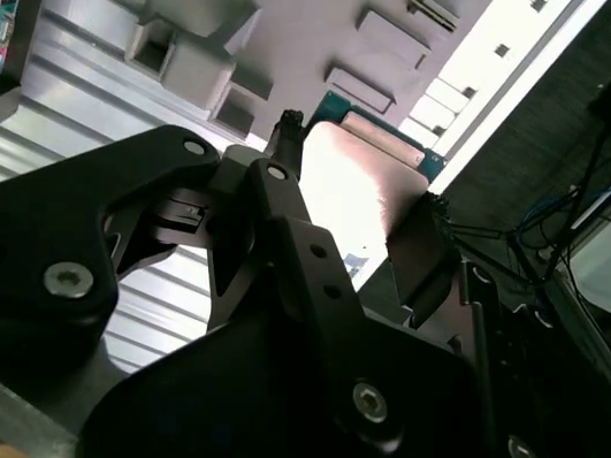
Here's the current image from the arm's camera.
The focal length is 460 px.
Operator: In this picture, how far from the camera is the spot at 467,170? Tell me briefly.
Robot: It's about 52.2 in away.
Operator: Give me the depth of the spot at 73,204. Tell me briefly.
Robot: Around 3.0 in.
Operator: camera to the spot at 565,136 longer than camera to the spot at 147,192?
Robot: yes
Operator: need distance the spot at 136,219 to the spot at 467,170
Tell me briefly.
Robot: That's roughly 53.0 in.
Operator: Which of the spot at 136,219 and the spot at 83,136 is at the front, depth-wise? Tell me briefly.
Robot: Looks like the spot at 136,219.
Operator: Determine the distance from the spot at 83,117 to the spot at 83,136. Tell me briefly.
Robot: Somewhere around 0.7 in.
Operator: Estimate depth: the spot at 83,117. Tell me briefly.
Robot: It's roughly 15.5 in from the lens.
